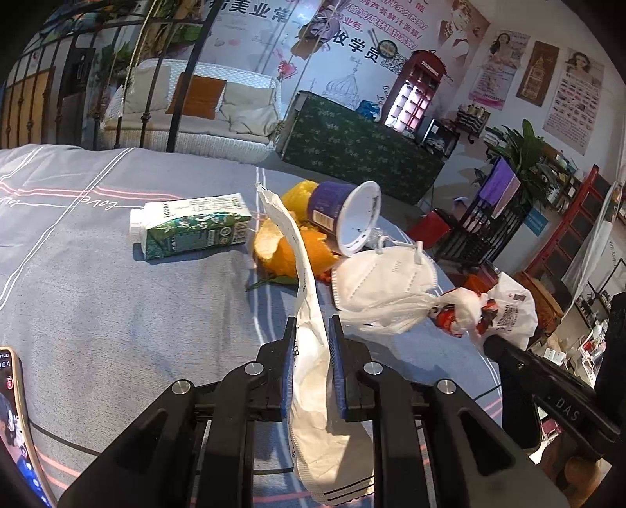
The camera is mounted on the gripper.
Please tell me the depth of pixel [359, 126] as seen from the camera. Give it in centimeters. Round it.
Approx. 204 centimeters.
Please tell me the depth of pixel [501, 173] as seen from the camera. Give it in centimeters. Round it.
Approx. 114 centimeters.
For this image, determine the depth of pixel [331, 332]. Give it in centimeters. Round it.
Approx. 10 centimeters.
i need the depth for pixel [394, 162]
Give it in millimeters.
Approx. 2380 millimeters.
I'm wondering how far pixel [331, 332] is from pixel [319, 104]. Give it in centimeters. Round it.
Approx. 226 centimeters.
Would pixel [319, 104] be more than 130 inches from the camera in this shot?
No.
